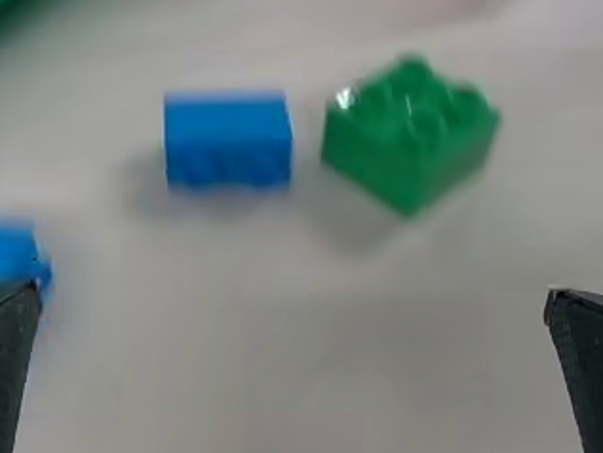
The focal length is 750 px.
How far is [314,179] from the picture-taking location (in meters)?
0.197

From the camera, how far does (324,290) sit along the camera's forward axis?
0.171 m

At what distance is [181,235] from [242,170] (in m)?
0.025

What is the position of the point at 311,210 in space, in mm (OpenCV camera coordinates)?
(2, -4, 189)

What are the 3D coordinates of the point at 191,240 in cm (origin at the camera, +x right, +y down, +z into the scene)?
(-2.7, 0.3, 17.9)

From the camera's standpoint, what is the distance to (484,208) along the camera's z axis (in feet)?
0.632

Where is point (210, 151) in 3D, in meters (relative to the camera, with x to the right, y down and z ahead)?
(-0.023, -0.019, 0.188)

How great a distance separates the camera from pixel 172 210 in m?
0.185

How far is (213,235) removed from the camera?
0.180m

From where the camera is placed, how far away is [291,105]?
0.706ft

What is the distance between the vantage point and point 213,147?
18.8cm

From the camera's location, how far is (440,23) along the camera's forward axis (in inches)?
9.77

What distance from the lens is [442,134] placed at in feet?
0.614
